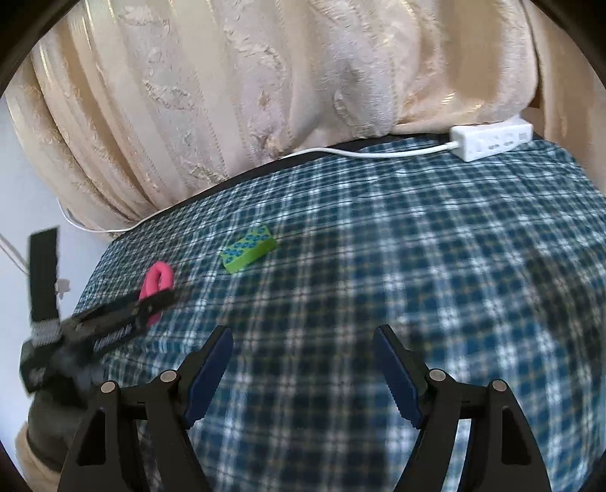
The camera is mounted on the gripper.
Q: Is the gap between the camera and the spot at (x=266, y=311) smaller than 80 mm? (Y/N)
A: N.
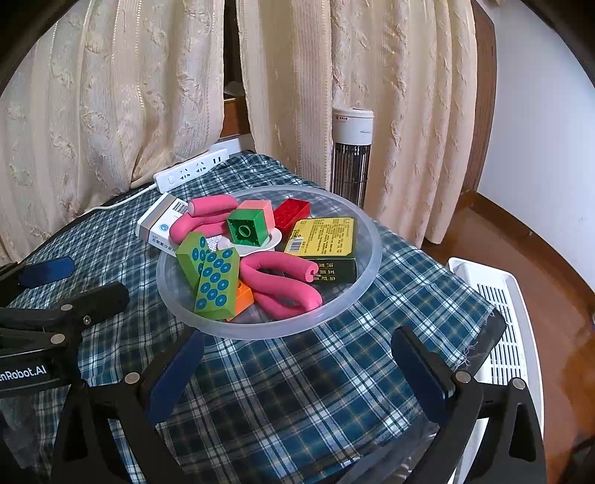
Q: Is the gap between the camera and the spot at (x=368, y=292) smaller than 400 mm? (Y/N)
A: Y.
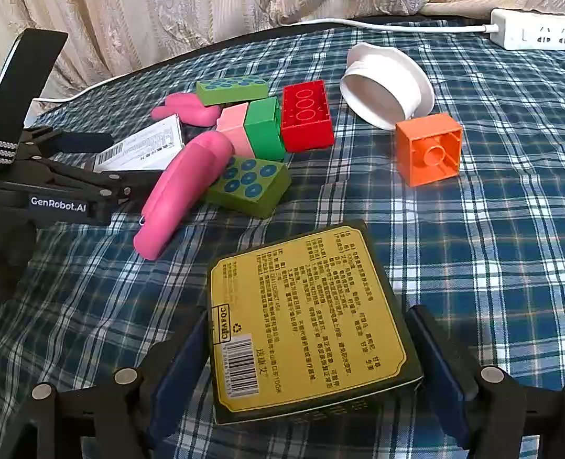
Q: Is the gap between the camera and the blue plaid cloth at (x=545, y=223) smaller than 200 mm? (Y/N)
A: Y.
